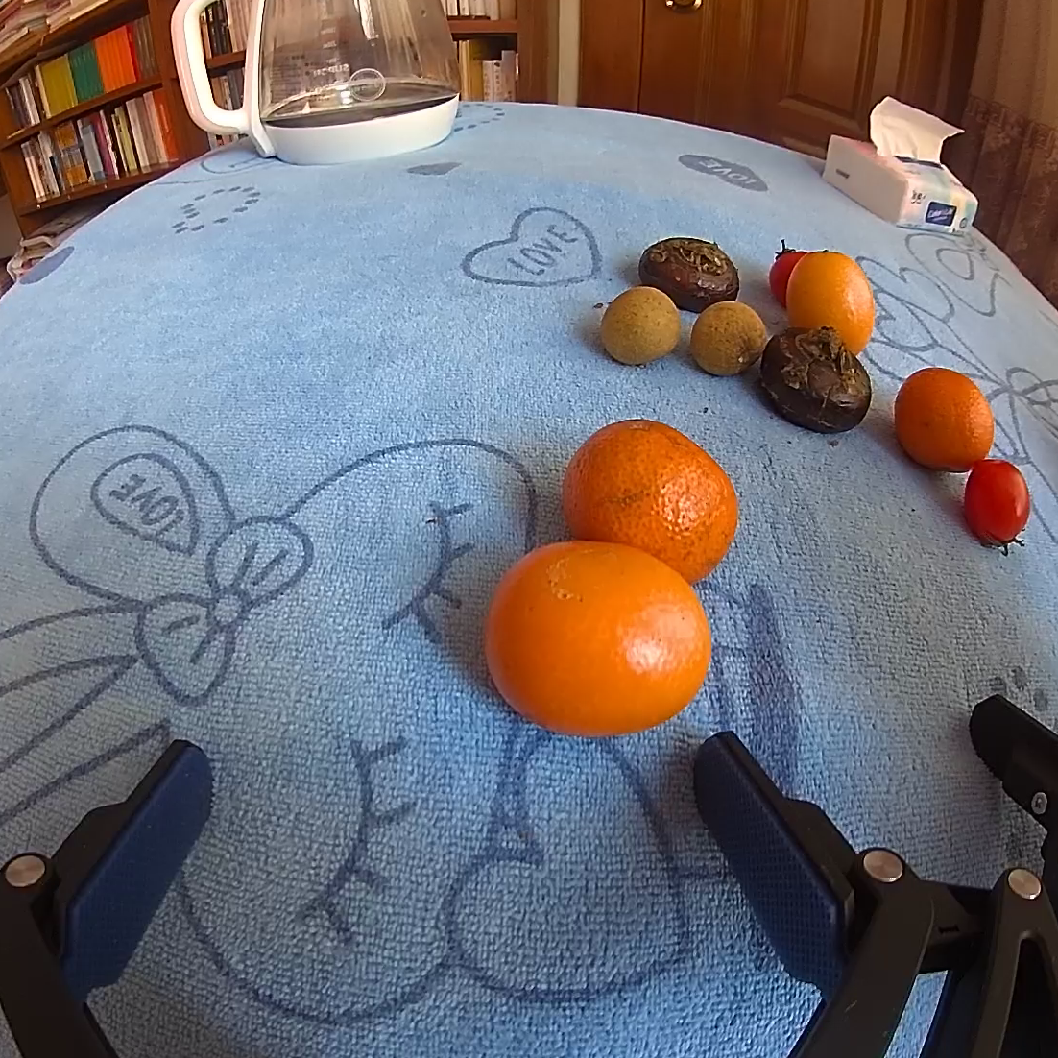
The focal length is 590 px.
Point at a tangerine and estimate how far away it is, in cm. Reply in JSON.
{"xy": [829, 289], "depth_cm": 16.5}
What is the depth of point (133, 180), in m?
1.115
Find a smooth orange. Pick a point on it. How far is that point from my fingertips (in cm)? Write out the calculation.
Where the fingertips would meet: at (449, 727), depth ~ 13.1 cm
Smooth orange: at (593, 631), depth ~ 9.3 cm
Forward = object depth - fingertip depth = 9.3 - 13.1 = -3.8 cm
Right of the fingertips ~ 2.3 cm
Down from the fingertips ~ -2.5 cm
Distance = sqrt(forward**2 + right**2 + down**2) = sqrt((-3.8)**2 + 2.3**2 + (-2.5)**2) = 5.1 cm
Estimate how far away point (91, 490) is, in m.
0.154
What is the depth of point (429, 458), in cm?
15.8
